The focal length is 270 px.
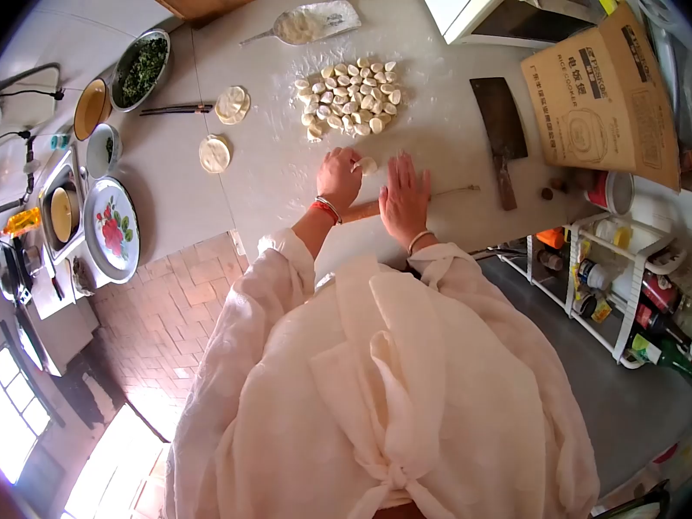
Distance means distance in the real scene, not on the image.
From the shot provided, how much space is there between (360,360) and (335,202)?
0.297 metres

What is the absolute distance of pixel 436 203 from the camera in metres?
0.496

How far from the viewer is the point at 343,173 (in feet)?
1.422

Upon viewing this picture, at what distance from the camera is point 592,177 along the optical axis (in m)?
0.414

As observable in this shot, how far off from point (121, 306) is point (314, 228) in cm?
215.6

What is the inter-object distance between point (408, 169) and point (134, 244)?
728 millimetres

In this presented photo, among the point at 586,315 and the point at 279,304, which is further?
the point at 586,315

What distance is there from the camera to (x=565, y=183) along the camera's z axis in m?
0.460

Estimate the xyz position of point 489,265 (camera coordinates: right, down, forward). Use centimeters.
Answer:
(72.8, 3.1, 121.6)

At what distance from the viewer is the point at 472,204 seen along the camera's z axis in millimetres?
505

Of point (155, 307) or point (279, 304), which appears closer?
point (279, 304)

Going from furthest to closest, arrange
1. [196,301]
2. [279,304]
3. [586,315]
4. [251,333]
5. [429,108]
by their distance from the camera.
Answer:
[196,301] > [586,315] > [429,108] > [279,304] > [251,333]

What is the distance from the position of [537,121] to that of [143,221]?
3.278ft

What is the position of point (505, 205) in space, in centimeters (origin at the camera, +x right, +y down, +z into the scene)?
(34.9, -12.1, 50.0)

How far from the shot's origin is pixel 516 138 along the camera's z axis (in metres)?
0.451

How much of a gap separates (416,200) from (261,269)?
310mm

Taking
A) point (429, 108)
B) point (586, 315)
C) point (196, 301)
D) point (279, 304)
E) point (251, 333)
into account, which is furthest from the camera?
point (196, 301)

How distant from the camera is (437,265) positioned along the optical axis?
40.9cm

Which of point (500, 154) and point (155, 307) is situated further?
point (155, 307)

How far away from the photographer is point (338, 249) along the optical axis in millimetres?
555

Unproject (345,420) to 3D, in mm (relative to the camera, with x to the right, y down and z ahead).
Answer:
(-2, 113, 162)

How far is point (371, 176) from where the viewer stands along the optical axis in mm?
507

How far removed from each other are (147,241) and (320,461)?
26.99 inches
